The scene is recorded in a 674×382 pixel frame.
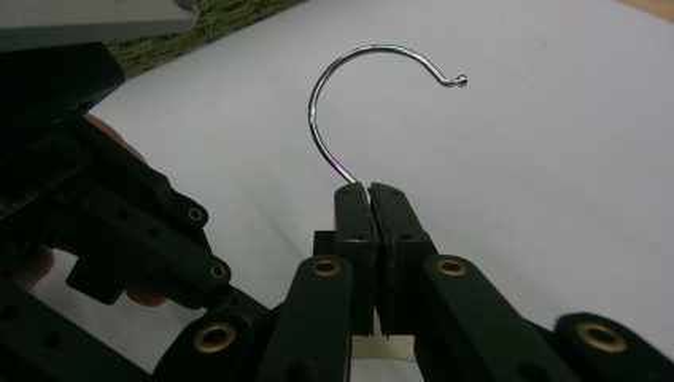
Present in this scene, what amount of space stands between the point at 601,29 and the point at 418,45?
14.5 cm

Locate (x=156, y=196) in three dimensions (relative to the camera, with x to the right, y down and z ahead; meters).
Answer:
(-0.061, 0.002, 0.117)

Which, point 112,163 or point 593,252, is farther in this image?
point 593,252

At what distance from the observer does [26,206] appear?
8.8 cm

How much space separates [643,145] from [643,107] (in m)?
0.035

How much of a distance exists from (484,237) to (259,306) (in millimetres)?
121

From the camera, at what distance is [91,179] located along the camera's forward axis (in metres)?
0.108

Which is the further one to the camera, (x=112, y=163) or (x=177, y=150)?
(x=177, y=150)

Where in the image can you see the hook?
(331,70)

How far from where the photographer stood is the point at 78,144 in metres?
0.106

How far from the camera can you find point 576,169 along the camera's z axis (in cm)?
19.6

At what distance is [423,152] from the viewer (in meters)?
0.208

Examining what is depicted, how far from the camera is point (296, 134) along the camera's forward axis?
0.724 ft

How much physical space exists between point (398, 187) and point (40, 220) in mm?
154

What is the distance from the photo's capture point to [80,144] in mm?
107

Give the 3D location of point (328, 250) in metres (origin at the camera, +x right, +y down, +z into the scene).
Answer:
(-0.002, 0.015, 0.085)

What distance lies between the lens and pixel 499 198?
0.188m

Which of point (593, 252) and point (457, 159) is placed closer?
point (593, 252)
